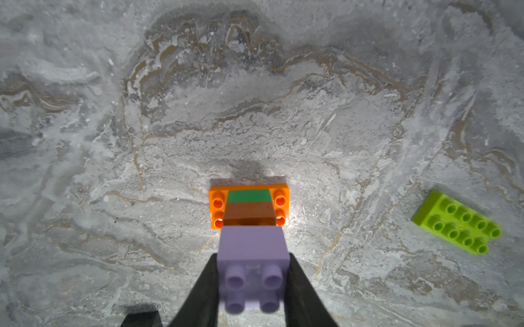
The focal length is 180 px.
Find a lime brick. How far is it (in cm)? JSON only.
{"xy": [456, 226], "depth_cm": 15.5}
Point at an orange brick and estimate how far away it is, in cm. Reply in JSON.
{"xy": [218, 204], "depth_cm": 14.3}
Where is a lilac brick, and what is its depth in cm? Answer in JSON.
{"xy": [253, 247], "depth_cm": 8.2}
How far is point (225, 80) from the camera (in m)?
0.135
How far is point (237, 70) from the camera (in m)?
0.134
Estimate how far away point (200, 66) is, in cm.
13.2
